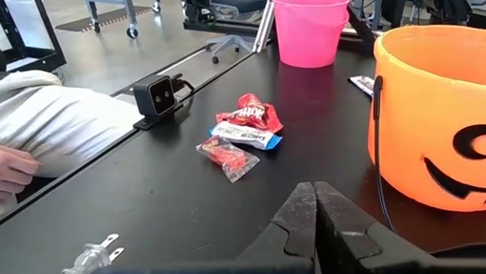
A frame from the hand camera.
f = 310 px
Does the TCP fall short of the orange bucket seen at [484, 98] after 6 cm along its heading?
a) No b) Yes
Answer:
b
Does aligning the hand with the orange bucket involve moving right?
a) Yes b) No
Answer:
a
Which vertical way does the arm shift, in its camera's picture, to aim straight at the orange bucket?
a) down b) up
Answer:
b
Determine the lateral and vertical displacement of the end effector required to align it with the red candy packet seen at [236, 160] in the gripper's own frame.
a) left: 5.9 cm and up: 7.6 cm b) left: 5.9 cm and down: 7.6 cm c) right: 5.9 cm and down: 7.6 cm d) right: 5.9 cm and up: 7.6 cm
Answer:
b
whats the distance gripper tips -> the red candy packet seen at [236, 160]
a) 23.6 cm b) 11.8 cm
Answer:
a
